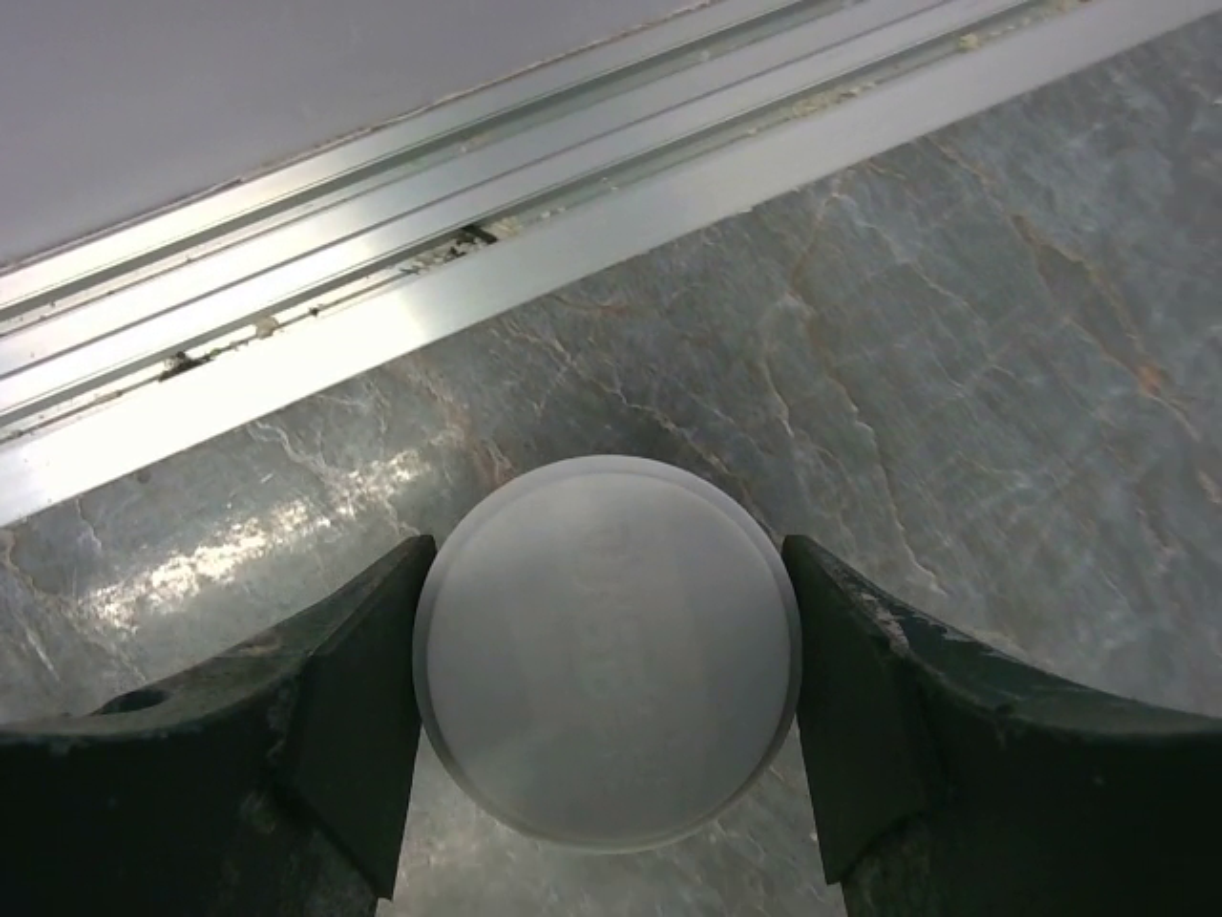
Would a 10 centimeters slot accommodate the white-lidded can widthwise?
=> Yes
How far does the white-lidded can lie from the point of view of this shot?
=> 12.0 centimeters
